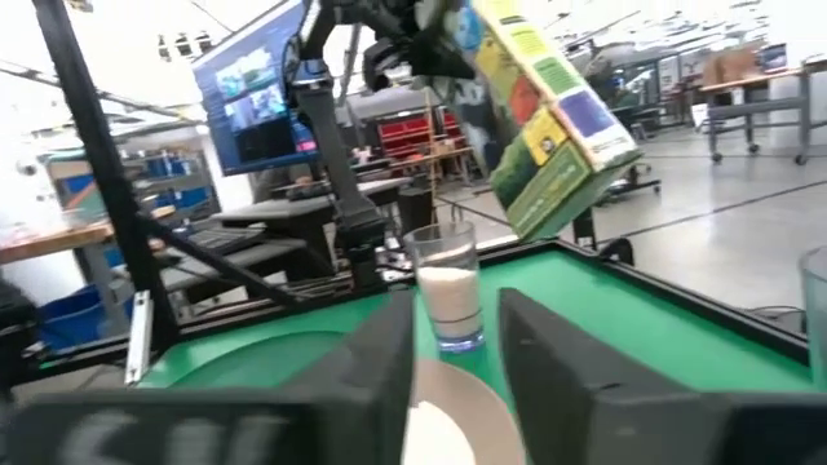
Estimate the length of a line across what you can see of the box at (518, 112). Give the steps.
True size ~ 14.9 cm
Edges: (475, 148), (573, 68)
Size in pixels = sqrt((573 - 475)**2 + (148 - 68)**2) = 127 px
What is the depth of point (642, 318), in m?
0.51
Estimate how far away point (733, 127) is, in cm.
482.3
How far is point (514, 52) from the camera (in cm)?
41.8
